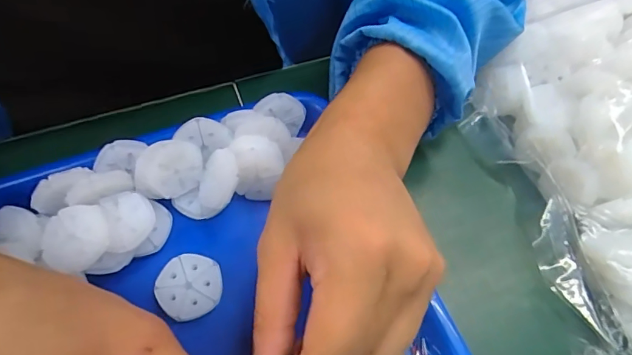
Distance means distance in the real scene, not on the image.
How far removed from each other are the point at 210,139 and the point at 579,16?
282 mm

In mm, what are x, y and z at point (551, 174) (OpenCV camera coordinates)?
(157, -2, 295)

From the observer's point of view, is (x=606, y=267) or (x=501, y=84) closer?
(x=606, y=267)

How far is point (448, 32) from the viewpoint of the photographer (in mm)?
269

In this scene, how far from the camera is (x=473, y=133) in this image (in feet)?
1.093

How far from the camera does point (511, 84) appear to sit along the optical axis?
322mm

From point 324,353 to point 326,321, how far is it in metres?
0.011

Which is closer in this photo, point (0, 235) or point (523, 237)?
point (0, 235)

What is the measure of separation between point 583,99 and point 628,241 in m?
0.100

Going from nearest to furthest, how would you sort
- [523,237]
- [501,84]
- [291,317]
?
1. [291,317]
2. [523,237]
3. [501,84]

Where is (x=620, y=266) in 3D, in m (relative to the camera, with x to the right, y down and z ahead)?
(0.177, 0.052, 0.257)

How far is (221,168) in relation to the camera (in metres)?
0.277

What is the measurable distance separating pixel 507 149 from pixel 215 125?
8.19 inches

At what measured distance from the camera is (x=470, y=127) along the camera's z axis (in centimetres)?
33.3

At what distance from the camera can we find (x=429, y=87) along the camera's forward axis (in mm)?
277

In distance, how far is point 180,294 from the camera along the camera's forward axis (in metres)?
0.263

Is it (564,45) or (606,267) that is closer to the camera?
(606,267)

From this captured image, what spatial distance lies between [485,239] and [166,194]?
0.215 meters

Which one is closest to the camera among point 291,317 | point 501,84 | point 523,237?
point 291,317

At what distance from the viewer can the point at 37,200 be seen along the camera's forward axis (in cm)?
25.9

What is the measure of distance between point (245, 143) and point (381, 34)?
0.109m

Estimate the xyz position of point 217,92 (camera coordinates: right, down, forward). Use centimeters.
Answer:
(-7.8, -6.7, 35.0)

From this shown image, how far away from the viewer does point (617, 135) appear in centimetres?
26.8
